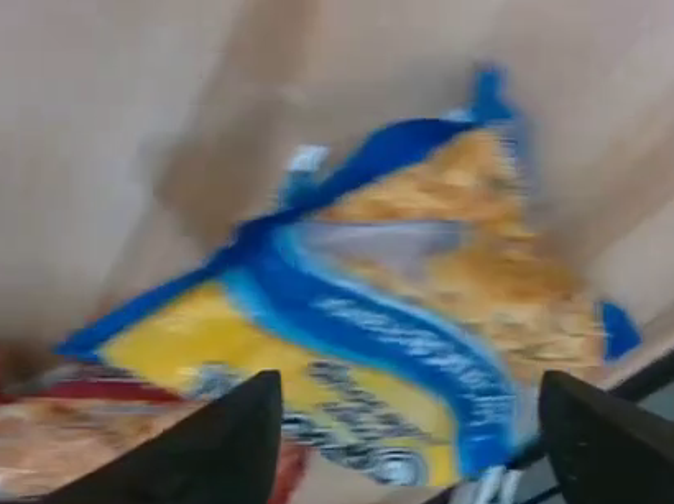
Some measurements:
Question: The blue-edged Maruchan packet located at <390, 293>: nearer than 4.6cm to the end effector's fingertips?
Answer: Yes

